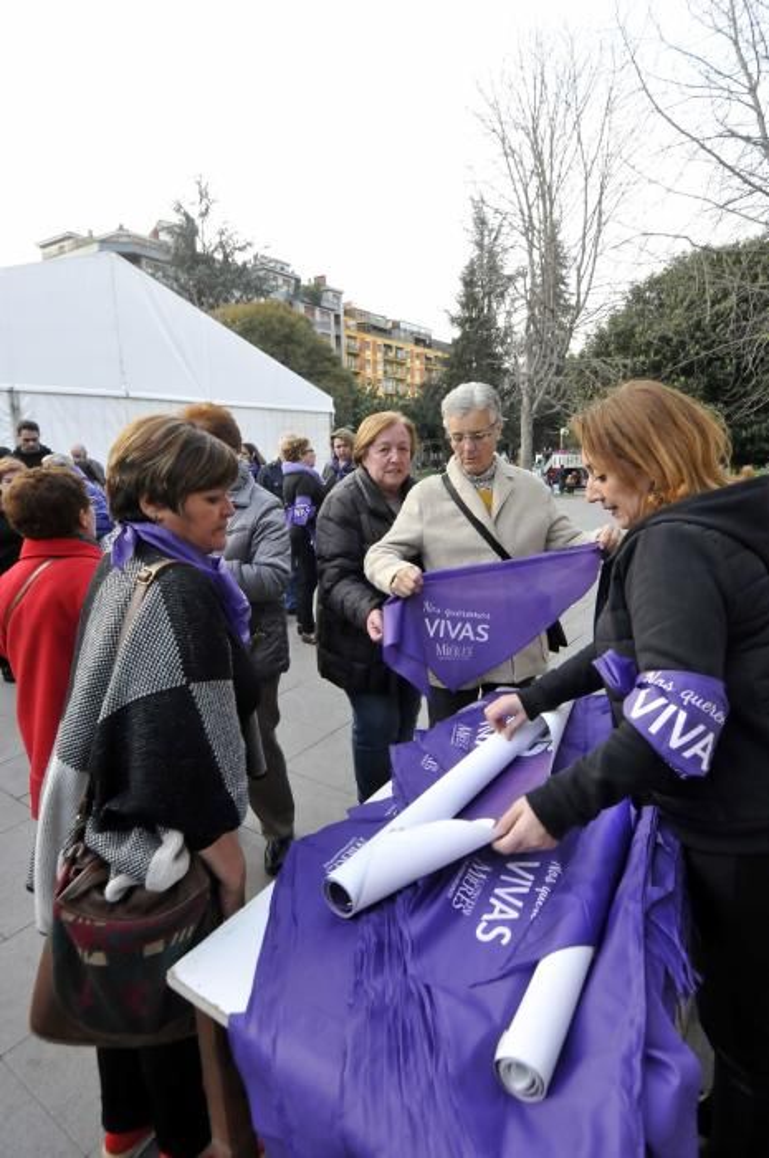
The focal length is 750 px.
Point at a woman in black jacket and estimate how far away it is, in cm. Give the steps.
Location: (363, 599)
Opposite edges: (363, 798), (372, 414)
Span in pixels = √((372 − 363)² + (798 − 414)²) = 384 px
Actual span ≈ 127.1 cm
Depth = focal length × actual span ÷ span in pixels = 750 × 127.1 ÷ 384 = 248.2 cm
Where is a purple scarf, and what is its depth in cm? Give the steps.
Location: (482, 614)
Opposite edges: (384, 659), (599, 559)
Span in pixels = √((599 − 384)² + (659 − 559)²) = 237 px
Actual span ≈ 71.1 cm
Depth = focal length × actual span ÷ span in pixels = 750 × 71.1 ÷ 237 = 225.0 cm
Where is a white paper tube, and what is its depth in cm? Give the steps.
Location: (424, 829)
Opposite edges: (334, 912), (569, 705)
Span in pixels = √((569 − 334)² + (912 − 705)²) = 313 px
Actual span ≈ 57.2 cm
Depth = focal length × actual span ÷ span in pixels = 750 × 57.2 ÷ 313 = 137.1 cm
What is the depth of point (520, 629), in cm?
227.1
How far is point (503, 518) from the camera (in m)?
2.306
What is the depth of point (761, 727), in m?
1.287
